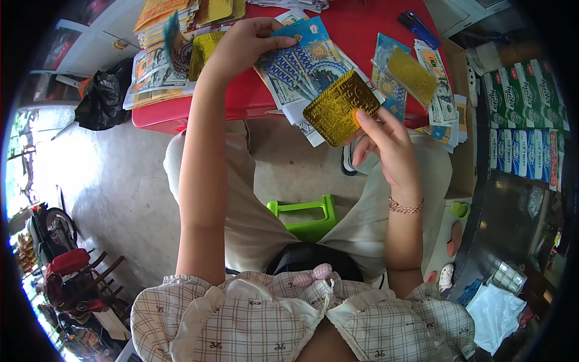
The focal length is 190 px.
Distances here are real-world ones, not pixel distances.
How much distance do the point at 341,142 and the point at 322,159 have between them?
515 mm

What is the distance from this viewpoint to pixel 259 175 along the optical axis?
77.1 cm

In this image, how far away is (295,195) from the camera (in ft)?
2.590

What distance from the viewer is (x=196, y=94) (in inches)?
6.96

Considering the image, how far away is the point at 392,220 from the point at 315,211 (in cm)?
50.8

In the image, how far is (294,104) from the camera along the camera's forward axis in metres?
0.227

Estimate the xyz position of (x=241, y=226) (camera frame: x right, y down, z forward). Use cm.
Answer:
(-9.0, 7.2, 32.4)

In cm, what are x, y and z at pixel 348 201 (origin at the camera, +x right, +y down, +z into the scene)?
(24.4, 6.5, 77.7)

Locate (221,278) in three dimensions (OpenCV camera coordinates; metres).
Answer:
(-0.096, 0.127, 0.221)

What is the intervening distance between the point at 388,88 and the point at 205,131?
26.5 cm

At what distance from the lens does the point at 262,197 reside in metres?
0.794

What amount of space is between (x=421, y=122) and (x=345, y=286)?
1.236 ft

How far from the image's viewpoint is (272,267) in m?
0.361

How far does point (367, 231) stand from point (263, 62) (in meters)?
0.365

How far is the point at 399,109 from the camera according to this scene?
23.4 cm

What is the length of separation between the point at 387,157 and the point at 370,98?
0.087 meters

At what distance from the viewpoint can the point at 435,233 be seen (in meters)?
0.825

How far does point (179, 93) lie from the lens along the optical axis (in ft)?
0.716
